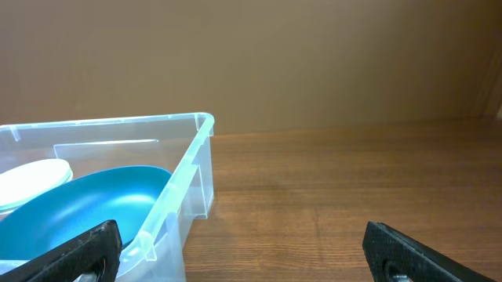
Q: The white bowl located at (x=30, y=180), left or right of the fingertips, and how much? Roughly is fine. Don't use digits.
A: three hundred twenty-seven millimetres left
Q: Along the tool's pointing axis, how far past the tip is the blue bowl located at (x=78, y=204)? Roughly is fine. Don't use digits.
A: two hundred fifteen millimetres
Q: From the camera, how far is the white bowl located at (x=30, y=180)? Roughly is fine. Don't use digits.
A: three hundred seventy-six millimetres
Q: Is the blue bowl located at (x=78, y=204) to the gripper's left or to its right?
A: left
